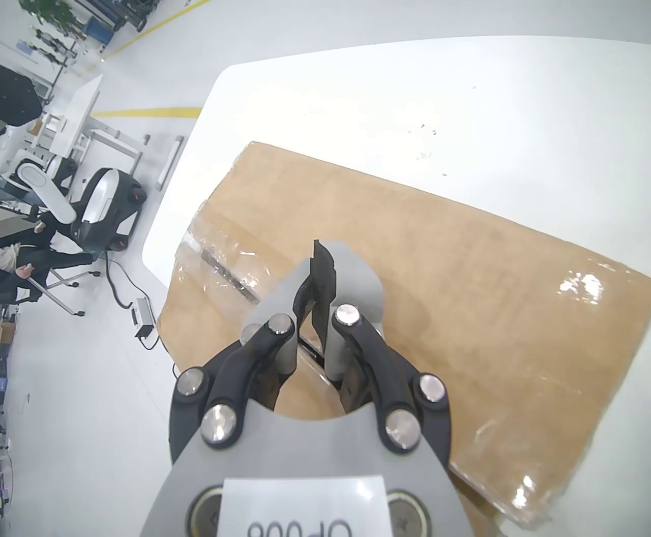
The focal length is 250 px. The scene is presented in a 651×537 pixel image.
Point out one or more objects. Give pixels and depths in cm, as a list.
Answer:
- box (457, 285): 13.1 cm

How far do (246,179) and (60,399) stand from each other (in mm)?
3173

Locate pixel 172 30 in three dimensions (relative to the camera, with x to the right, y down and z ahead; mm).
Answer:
(-1699, -2842, 2737)

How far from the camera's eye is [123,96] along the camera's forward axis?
3059 millimetres

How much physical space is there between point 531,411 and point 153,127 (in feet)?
10.123

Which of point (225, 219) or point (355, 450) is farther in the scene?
point (225, 219)

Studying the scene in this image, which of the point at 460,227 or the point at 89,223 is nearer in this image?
the point at 460,227

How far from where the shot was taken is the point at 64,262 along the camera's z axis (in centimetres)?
204.6

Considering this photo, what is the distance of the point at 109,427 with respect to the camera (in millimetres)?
1632

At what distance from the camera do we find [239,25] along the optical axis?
192.9 centimetres

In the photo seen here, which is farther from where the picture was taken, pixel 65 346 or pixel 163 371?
pixel 65 346

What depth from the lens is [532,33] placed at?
801 mm

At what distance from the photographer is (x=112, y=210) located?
1870 mm

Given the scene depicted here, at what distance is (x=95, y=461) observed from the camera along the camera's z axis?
1.630m

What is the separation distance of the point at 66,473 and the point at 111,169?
2.533 meters

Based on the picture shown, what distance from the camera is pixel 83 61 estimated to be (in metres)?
4.406

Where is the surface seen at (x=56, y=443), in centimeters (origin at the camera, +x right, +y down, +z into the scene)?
(-228.5, 160.8, 197.5)
